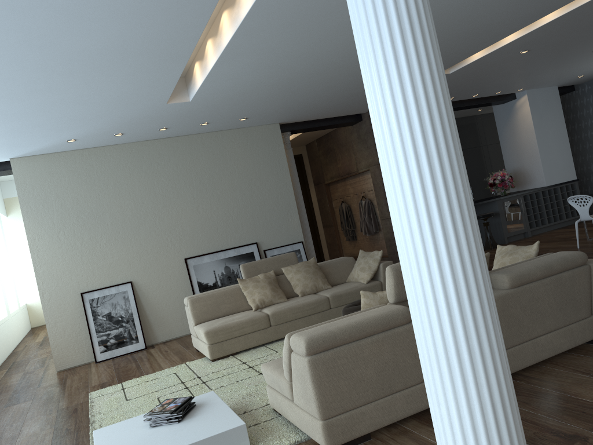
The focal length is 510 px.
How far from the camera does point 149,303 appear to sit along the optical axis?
7567 millimetres

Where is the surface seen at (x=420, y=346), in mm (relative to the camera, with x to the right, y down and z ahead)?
(258, 259, 1070)

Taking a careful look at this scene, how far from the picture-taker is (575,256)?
12.4ft

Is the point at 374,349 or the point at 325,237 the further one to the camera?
the point at 325,237

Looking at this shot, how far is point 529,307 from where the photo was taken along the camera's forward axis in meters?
3.57

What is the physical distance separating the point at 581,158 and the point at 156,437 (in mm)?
11756

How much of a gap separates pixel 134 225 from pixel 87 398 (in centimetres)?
287

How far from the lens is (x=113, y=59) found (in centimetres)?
429

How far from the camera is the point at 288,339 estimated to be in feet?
10.4

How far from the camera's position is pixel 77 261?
724 centimetres

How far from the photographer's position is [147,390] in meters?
5.09

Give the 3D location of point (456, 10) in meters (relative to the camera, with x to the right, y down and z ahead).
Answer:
(1.52, -2.02, 4.88)

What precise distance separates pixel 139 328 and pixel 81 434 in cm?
314

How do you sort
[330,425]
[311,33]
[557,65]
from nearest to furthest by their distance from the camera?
[330,425] < [311,33] < [557,65]

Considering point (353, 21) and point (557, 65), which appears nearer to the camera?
point (353, 21)

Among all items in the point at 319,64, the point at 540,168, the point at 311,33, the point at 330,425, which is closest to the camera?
the point at 330,425

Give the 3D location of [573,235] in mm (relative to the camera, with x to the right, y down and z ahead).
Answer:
(5111, 240, 9472)

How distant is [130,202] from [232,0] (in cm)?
419

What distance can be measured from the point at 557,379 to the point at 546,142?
28.7ft

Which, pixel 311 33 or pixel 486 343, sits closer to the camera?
pixel 486 343

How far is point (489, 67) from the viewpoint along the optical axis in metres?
7.75

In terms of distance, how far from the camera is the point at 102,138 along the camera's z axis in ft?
22.9

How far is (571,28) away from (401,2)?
21.9 ft
